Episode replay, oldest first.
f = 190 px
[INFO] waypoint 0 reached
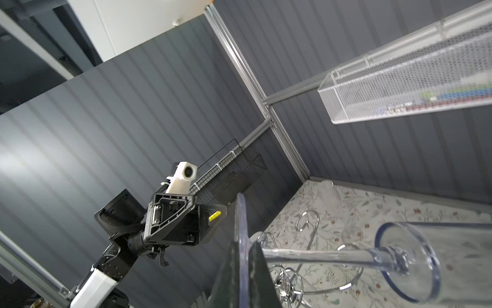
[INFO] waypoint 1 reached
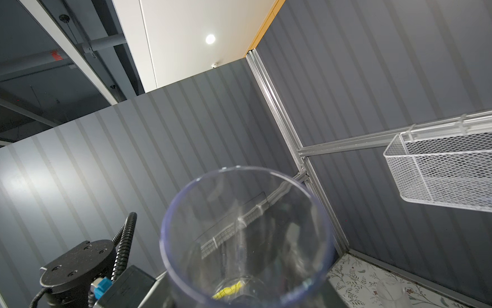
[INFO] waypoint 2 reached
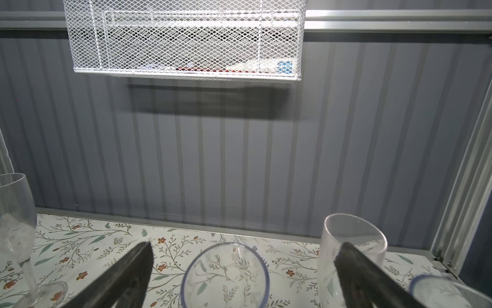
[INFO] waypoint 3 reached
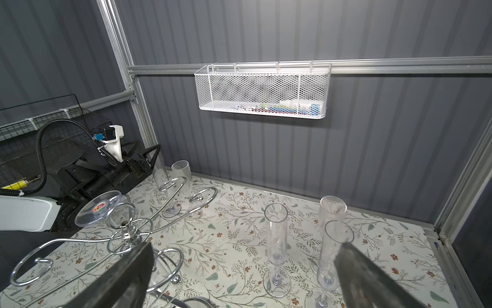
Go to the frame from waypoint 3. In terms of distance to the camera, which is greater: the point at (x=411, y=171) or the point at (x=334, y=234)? Of the point at (x=411, y=171) and the point at (x=334, y=234), the more distant from the viewpoint is the point at (x=411, y=171).
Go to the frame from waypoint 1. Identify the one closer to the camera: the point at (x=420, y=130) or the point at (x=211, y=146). Checking the point at (x=420, y=130) against the point at (x=211, y=146), the one with less depth is the point at (x=420, y=130).
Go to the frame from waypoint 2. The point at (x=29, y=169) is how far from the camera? Relative to the camera, the point at (x=29, y=169) sits at a depth of 56.0 centimetres.
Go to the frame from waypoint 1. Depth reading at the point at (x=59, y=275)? The point at (x=59, y=275) sits 17.8 centimetres from the camera.
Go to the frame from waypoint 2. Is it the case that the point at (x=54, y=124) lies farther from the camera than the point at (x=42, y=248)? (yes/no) Yes
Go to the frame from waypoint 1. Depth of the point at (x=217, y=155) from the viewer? As far as I can tell, the point at (x=217, y=155) is 74.4 centimetres from the camera.
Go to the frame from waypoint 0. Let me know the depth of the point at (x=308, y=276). Looking through the camera, the point at (x=308, y=276) is about 63.5 centimetres away.
